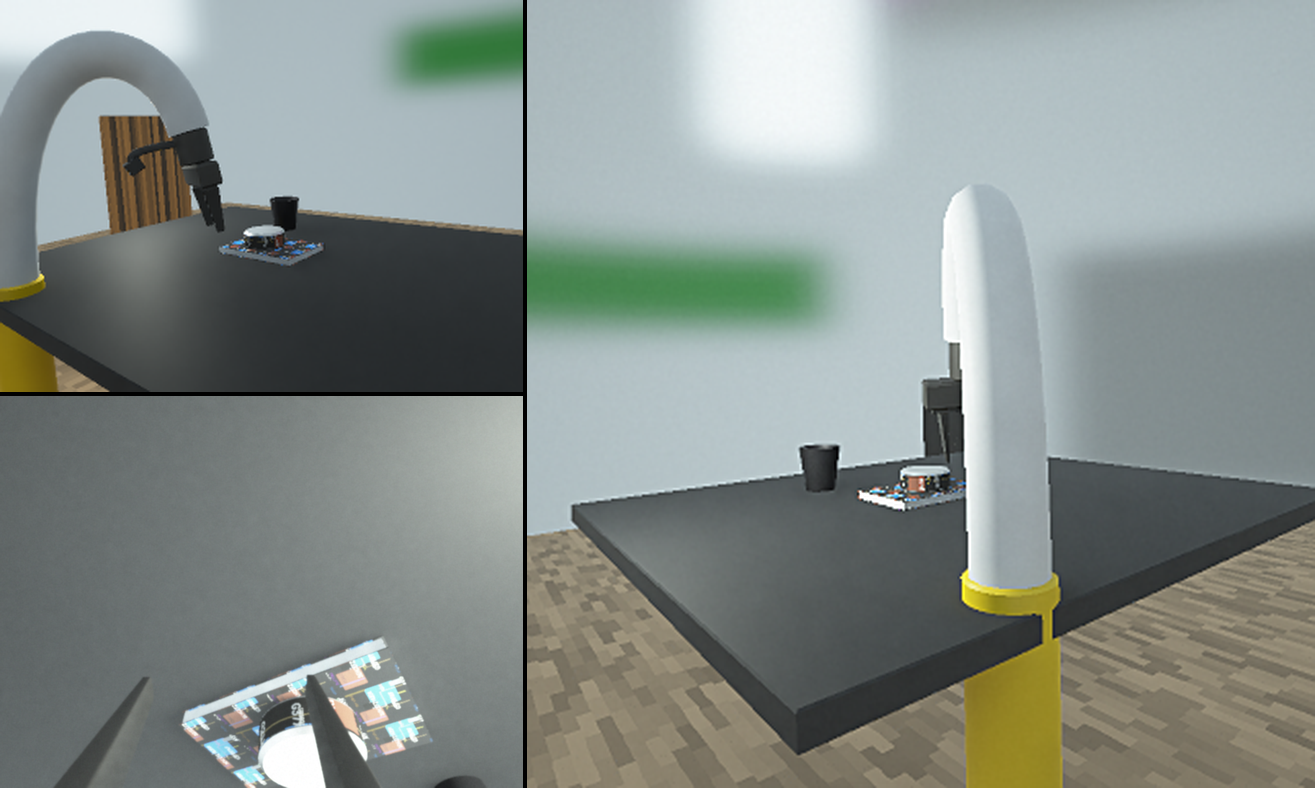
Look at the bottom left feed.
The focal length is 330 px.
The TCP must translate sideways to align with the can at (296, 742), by 0.044m right.
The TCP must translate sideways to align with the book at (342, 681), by 0.082m right.
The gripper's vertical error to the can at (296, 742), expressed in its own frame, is 0.085m down.
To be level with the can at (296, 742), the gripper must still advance 0.044m.
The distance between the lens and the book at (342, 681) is 0.253m.
